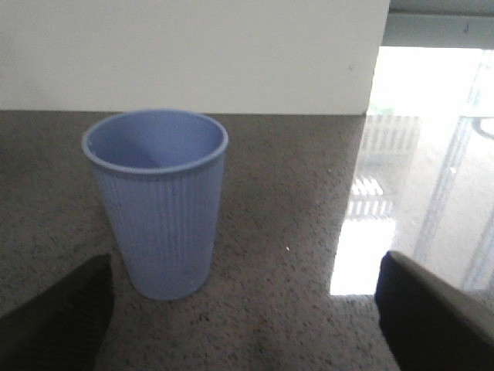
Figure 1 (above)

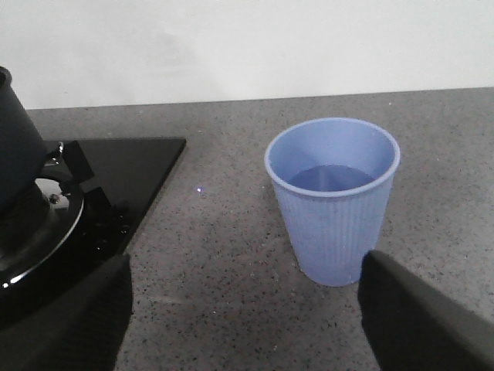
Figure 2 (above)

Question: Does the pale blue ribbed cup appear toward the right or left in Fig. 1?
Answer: Left

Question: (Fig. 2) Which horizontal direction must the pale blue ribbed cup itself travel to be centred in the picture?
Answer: Left

